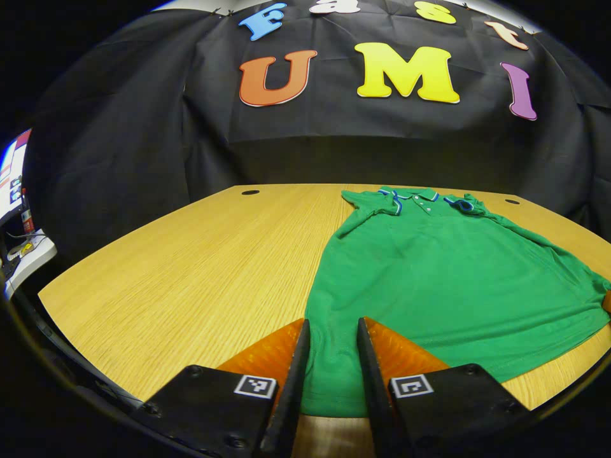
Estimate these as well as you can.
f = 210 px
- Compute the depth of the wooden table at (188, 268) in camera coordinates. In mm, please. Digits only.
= 223
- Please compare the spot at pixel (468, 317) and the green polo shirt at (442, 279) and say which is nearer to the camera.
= spot at pixel (468, 317)
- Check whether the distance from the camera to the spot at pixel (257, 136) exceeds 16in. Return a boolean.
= true
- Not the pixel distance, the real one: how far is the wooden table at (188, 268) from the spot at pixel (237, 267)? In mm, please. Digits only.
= 70
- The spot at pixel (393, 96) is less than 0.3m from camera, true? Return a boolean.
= false
